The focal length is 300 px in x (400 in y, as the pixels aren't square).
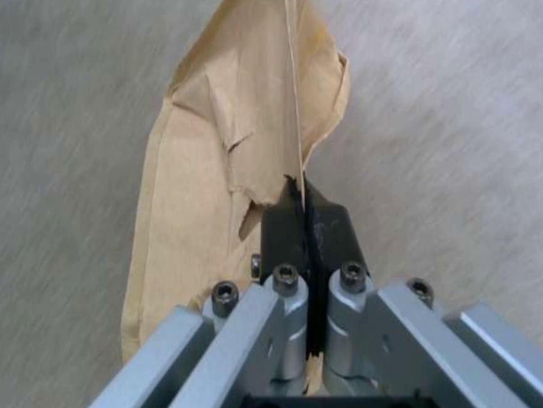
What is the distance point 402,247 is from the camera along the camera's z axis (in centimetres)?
24.2

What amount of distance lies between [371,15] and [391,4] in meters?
0.03

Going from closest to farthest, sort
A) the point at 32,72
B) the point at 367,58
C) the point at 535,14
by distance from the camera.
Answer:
the point at 32,72, the point at 367,58, the point at 535,14

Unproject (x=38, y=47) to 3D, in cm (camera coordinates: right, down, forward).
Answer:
(-17.3, -8.8, 22.3)

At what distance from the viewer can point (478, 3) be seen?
1.146 feet

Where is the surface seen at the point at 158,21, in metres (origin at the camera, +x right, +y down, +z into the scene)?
(-0.093, -0.112, 0.246)

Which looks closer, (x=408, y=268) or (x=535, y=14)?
(x=408, y=268)

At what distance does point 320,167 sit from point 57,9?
0.23 meters

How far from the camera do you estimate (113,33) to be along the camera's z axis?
0.774ft

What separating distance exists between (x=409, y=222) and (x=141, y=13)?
0.25 metres

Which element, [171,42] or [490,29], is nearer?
[171,42]

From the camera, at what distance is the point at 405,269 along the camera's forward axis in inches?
9.38

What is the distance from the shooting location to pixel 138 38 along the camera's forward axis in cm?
23.9

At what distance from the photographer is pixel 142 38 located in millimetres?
240

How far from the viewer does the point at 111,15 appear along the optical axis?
23.9cm

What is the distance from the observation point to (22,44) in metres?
0.22

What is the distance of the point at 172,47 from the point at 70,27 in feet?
0.25

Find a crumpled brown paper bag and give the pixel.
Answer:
(222, 187)
